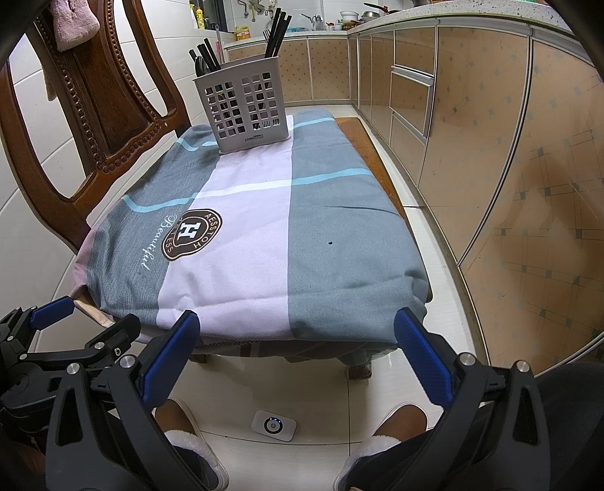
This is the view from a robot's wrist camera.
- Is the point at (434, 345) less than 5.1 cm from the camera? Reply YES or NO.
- NO
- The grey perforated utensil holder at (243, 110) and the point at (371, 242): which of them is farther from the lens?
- The grey perforated utensil holder at (243, 110)
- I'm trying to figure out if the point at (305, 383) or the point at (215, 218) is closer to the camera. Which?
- The point at (215, 218)
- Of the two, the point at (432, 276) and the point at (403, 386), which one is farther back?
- The point at (432, 276)
